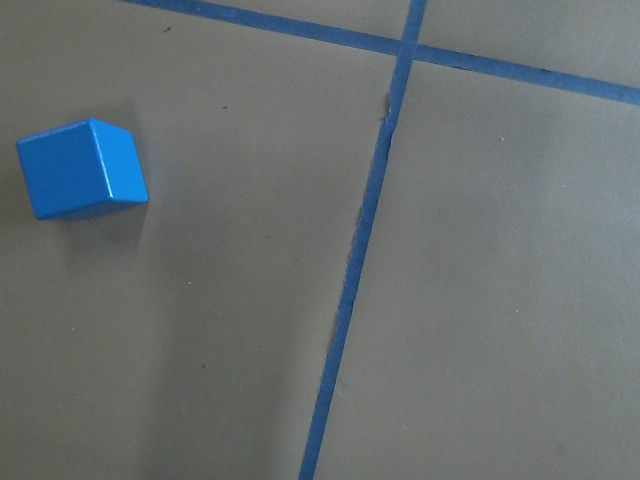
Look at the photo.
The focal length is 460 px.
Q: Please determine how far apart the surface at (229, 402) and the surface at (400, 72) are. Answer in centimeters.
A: about 25.1 cm
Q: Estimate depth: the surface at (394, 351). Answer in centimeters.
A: about 31.1 cm
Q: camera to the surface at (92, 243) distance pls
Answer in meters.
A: about 0.323 m
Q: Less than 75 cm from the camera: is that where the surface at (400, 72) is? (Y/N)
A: Y
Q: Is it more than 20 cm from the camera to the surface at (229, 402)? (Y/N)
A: Y
